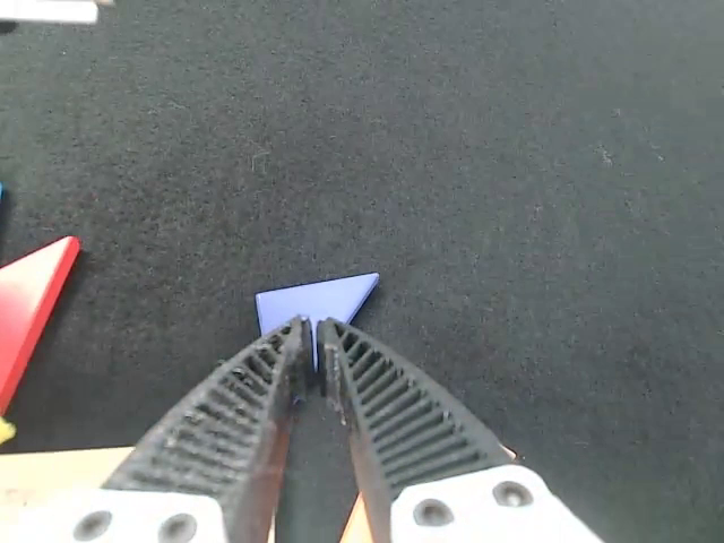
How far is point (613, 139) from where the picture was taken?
approximately 0.24 metres
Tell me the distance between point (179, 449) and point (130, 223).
approximately 0.14 metres
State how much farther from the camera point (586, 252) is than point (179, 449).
approximately 0.13 metres
